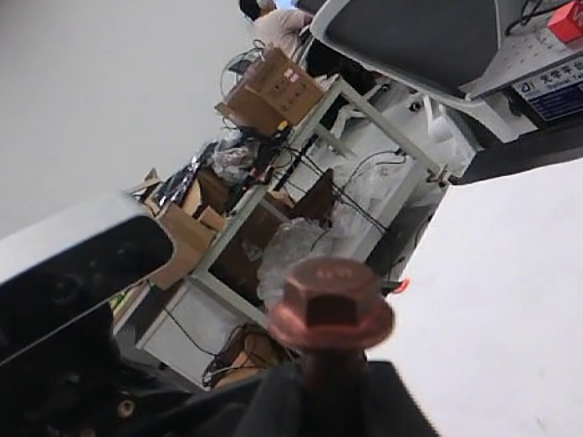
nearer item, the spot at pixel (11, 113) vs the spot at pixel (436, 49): the spot at pixel (436, 49)
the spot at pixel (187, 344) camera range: 104.3 inches
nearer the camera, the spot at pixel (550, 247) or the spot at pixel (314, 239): the spot at pixel (550, 247)
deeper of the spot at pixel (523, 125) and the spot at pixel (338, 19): the spot at pixel (338, 19)
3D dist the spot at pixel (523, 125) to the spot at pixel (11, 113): 110.9 inches
